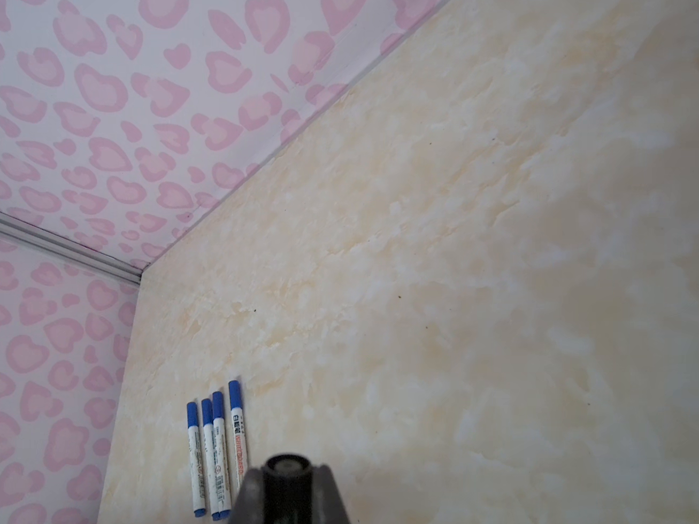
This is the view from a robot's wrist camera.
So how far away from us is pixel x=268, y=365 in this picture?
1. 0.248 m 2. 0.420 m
2.
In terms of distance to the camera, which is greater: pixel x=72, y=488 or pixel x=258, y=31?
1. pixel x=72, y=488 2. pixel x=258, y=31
1.
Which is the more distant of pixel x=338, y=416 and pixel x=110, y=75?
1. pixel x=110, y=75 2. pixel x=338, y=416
1.
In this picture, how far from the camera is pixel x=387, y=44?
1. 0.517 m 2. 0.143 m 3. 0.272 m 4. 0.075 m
1.
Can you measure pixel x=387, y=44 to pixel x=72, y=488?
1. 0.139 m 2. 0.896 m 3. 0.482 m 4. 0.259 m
2.
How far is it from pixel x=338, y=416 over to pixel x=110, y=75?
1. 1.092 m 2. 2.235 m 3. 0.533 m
3.
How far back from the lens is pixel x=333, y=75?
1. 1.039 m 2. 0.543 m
2.
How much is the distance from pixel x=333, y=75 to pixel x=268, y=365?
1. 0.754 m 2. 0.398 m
2.
